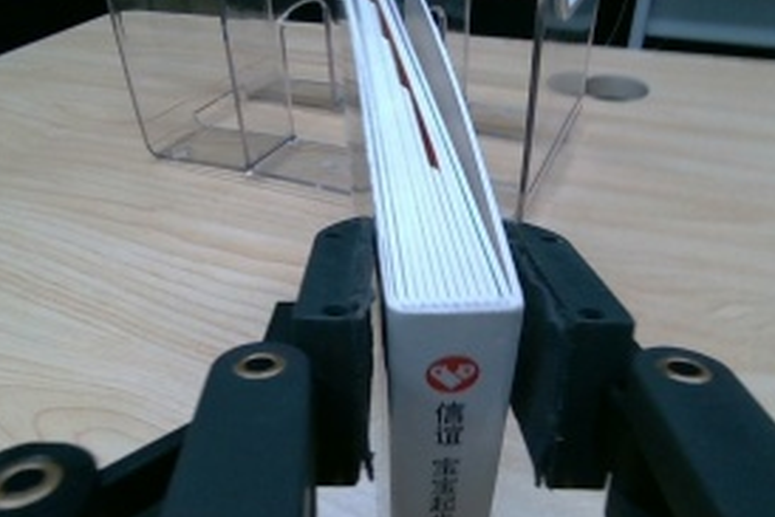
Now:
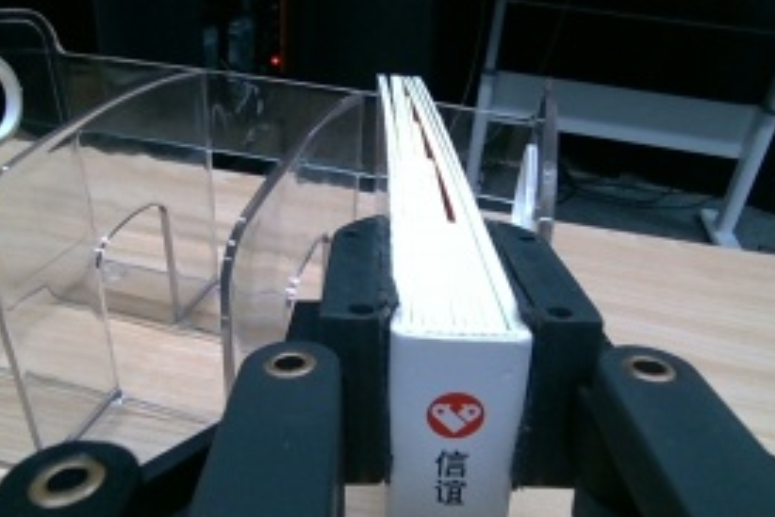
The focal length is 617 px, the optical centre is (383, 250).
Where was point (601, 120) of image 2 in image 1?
out of view
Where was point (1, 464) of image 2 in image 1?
[220, 169]
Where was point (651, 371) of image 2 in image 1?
on the gripper
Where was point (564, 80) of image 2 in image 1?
out of view
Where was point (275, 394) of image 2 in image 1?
on the gripper
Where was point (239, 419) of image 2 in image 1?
on the gripper
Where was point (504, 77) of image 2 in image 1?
out of view
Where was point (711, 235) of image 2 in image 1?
out of view
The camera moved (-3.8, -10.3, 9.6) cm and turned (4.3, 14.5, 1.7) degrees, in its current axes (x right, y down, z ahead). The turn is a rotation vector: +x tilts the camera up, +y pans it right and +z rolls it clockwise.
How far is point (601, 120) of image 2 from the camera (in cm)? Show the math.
In image 1: out of view, so can't triangulate
Depth by eye ~ 166.9 cm
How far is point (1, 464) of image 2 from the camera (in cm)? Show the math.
In image 1: (220, 169)
Lens distortion: small
Without the rotation = (220, 169) rotated by (-4.3, -14.5, -1.7) degrees = (37, 218)
Parallax in y = 218 - 464 = -246 px
Pixels from centre = 218 - 250 = -32 px
Depth = (focal length * move down - pixels from centre * move ahead) / parallax = (617 * (-10.3) - (-32) * 9.6) / (-246) = (-6355.1 - (-307.2)) / (-246) = -6047.9 / (-246) = 24.6 cm
